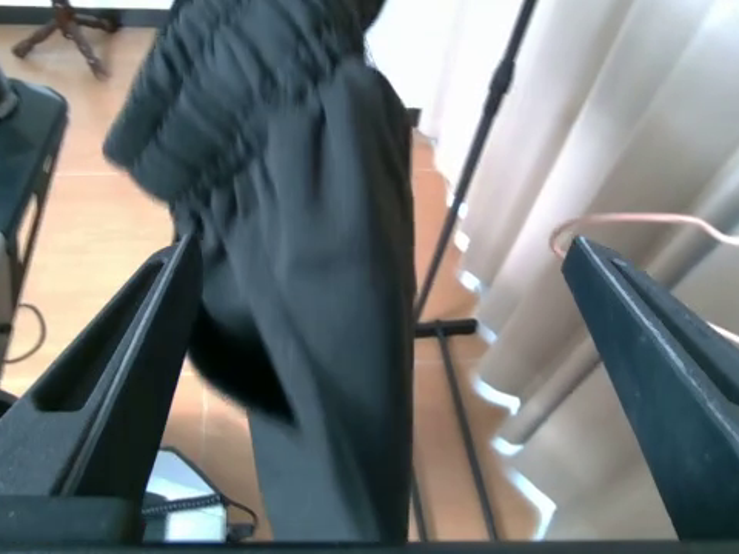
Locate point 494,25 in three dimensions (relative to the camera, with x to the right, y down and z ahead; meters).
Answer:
(0.320, -0.644, 1.275)

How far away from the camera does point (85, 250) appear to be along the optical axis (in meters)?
1.504

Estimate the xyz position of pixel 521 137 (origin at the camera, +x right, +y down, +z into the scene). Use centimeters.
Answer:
(34.9, -32.1, 115.8)

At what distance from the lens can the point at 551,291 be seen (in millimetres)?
1072

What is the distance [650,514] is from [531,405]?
1.157 ft

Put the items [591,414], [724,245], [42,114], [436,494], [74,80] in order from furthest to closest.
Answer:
[74,80] > [436,494] > [591,414] > [724,245] > [42,114]

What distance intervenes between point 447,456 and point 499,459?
0.446 ft

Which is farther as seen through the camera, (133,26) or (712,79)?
(133,26)

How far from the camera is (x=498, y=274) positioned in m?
1.442

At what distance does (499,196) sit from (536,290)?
0.334 metres

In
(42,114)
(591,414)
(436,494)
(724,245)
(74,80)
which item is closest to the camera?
(42,114)

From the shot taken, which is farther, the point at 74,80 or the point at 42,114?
the point at 74,80

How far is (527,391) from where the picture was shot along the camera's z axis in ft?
4.247

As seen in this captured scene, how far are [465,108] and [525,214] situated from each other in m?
0.525

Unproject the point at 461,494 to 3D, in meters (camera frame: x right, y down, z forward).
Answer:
(0.224, 0.535, 1.216)

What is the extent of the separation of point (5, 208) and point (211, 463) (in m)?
0.904

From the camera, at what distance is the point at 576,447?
102.0cm

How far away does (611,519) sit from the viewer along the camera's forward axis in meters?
0.885

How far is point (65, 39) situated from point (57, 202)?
1.159 meters

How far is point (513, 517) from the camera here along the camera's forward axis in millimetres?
1193

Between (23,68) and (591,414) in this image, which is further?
(23,68)

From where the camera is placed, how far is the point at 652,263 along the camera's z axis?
786 millimetres

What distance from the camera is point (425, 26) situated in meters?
1.789
